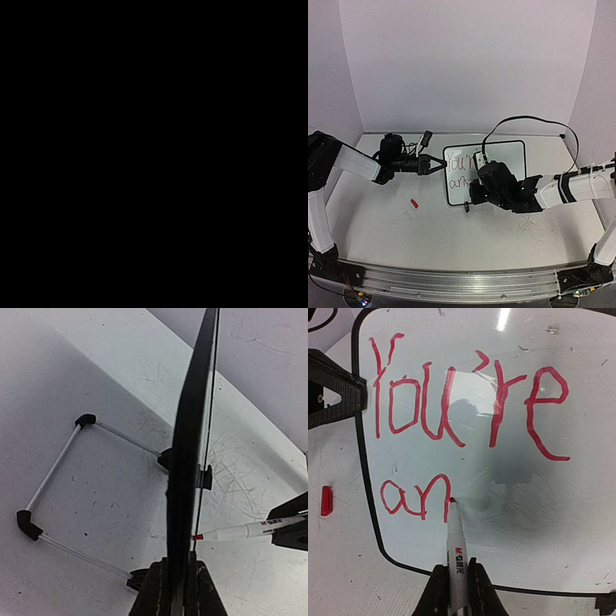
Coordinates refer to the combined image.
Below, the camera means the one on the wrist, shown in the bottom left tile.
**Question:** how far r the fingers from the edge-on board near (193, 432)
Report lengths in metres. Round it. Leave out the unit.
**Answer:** 0.06

